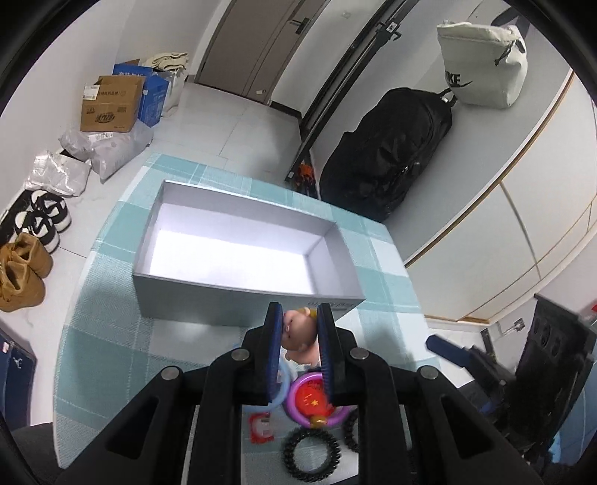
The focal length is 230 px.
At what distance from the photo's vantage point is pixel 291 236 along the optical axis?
25.1 centimetres

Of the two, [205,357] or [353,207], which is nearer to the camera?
[205,357]

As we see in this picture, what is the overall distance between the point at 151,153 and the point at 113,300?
3.421 feet

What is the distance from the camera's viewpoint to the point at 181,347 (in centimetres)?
15.2

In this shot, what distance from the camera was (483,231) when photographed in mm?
459

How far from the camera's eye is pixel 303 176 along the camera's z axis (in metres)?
1.158

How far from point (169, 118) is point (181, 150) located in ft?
1.398

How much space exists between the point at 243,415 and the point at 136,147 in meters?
1.080

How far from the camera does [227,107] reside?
1.579 metres

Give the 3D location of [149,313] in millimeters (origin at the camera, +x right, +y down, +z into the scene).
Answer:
(-113, 45, 145)

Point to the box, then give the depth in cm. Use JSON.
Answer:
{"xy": [246, 302], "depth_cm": 15.4}

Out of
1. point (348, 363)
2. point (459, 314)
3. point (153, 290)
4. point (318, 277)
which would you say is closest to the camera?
point (348, 363)

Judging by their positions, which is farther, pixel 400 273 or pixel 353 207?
pixel 353 207

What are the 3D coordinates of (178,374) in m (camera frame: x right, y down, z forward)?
(-0.042, 0.042, 0.065)

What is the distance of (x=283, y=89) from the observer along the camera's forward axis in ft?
6.358

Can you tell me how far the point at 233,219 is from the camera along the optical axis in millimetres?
216

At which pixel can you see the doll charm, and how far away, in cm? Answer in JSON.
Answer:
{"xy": [300, 338], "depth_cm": 11.2}

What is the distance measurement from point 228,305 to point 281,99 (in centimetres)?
251.4

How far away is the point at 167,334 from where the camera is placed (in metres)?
0.152
